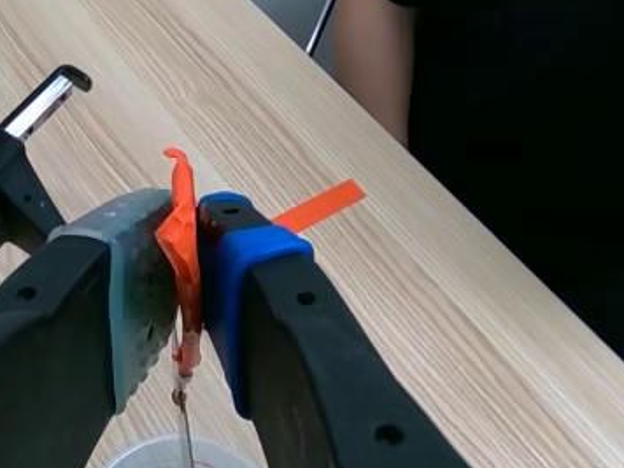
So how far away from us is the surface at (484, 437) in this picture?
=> 0.449 metres
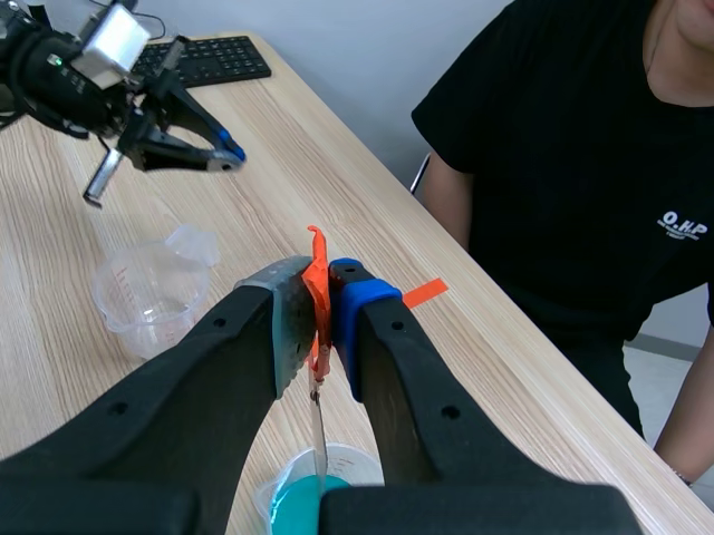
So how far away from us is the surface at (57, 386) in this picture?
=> 0.393 metres
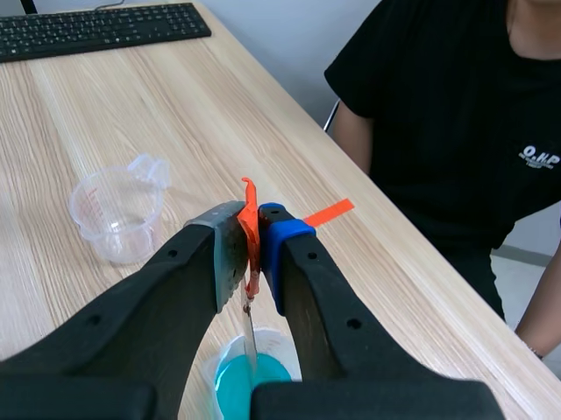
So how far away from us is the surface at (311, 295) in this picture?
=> 0.076 metres
